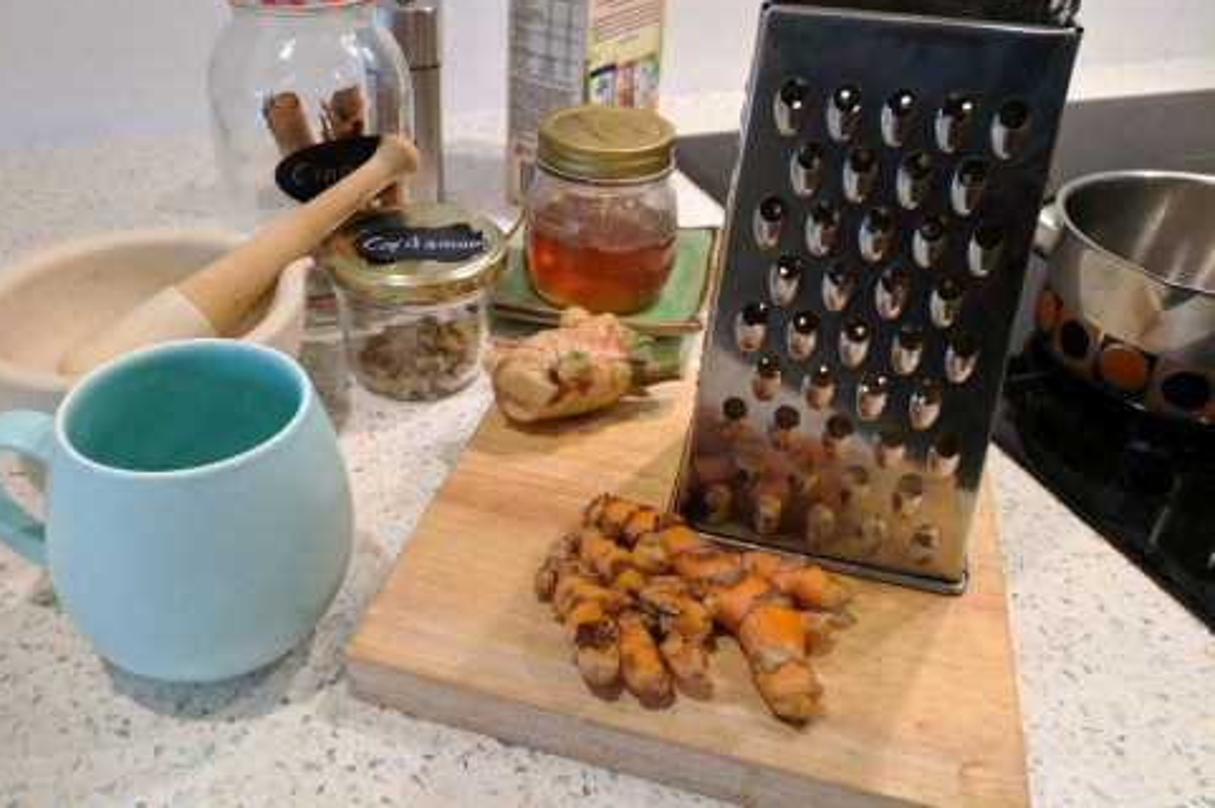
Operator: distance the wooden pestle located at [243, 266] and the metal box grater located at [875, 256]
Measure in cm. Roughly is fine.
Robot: 24 centimeters
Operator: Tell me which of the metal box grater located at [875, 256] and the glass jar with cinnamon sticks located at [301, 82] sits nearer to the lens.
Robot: The metal box grater
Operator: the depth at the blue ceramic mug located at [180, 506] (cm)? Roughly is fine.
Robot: 44 centimeters
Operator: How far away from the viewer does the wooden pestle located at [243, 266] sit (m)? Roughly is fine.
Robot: 0.58 meters
